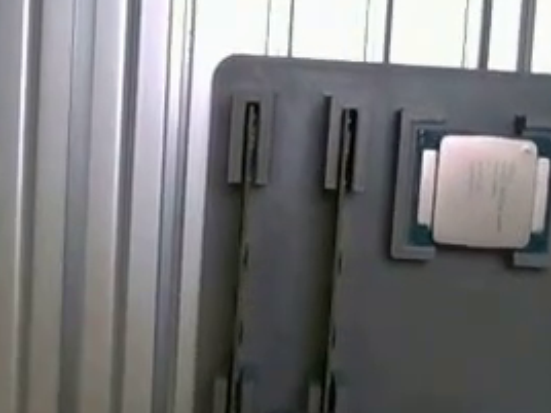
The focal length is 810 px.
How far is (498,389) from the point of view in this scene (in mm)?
331

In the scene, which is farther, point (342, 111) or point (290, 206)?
point (290, 206)

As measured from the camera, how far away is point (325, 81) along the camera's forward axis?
1.051 ft

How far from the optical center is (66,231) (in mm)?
331

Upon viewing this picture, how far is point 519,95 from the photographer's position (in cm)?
32.2

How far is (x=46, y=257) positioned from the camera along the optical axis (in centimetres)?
33.1

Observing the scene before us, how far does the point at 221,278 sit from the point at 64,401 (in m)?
0.08

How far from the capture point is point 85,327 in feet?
1.09

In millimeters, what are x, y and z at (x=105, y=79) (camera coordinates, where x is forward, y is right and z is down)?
(327, -69, -52)

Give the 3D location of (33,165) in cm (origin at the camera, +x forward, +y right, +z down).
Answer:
(33.0, -10.0, -1.7)

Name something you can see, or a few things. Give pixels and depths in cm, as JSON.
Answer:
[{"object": "grey holder", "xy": [463, 379], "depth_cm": 33.0}, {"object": "ram", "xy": [332, 276], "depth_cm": 32.5}, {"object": "square processor chip", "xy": [486, 194], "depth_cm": 31.1}]

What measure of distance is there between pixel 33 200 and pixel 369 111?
0.14m

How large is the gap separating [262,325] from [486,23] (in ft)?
0.50

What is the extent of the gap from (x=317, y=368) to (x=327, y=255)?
46 millimetres

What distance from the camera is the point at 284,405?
327mm

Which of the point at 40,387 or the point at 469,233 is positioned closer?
the point at 469,233

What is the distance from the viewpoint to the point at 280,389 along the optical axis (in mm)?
327
